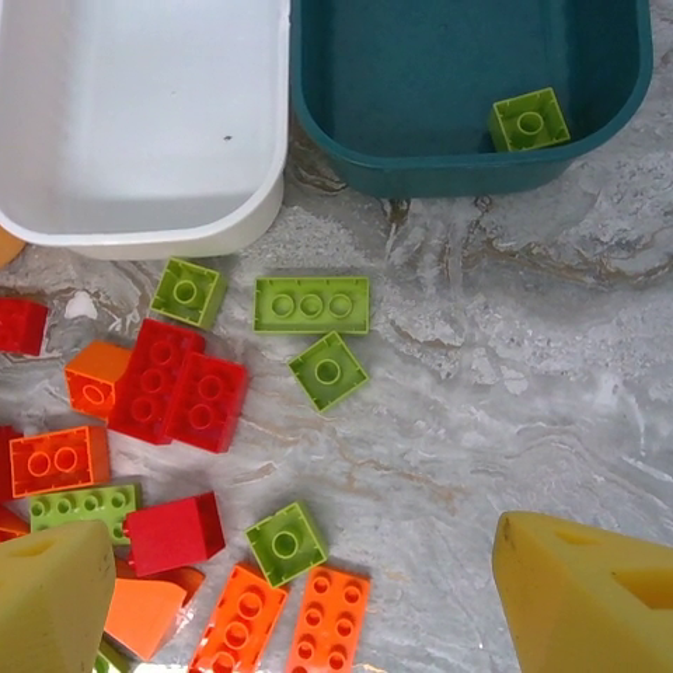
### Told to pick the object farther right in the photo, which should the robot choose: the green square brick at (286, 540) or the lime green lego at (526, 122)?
the lime green lego

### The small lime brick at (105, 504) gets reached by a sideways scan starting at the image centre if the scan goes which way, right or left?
left

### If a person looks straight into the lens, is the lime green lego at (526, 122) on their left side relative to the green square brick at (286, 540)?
yes

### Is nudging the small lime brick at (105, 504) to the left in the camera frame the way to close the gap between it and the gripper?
no

